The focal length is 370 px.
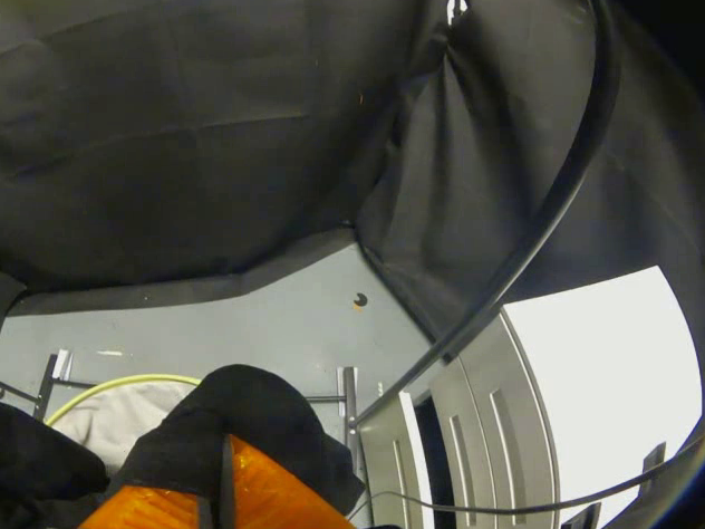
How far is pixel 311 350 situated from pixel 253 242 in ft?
1.390

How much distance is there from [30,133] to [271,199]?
67.5 cm

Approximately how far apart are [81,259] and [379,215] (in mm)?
983

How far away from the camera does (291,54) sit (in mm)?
670

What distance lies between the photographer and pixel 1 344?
0.670m

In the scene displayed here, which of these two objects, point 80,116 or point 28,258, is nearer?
point 80,116

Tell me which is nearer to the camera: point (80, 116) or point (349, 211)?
point (80, 116)

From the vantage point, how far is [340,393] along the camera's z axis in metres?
0.931

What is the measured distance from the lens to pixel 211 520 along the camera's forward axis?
0.071 meters

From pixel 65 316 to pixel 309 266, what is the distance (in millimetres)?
845

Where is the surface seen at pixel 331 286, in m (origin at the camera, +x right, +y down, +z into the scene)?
(-0.069, 0.083, 1.211)

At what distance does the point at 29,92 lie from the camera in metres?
0.429

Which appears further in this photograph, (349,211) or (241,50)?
(349,211)

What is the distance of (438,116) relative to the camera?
0.971m

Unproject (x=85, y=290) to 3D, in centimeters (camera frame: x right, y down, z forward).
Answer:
(-84.2, 8.7, 90.3)

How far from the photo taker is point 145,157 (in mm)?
693

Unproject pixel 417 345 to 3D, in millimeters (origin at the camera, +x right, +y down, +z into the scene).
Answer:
(226, 286, 1138)

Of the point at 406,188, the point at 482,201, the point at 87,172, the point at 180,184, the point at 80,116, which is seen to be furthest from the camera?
the point at 406,188

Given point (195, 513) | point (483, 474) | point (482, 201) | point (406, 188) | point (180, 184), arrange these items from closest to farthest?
point (195, 513) → point (483, 474) → point (180, 184) → point (482, 201) → point (406, 188)

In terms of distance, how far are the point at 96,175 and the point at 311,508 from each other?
872 millimetres

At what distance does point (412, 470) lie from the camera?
51.7 cm

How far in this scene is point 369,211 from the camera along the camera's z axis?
127.4 centimetres

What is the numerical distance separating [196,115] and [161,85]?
11.7 cm
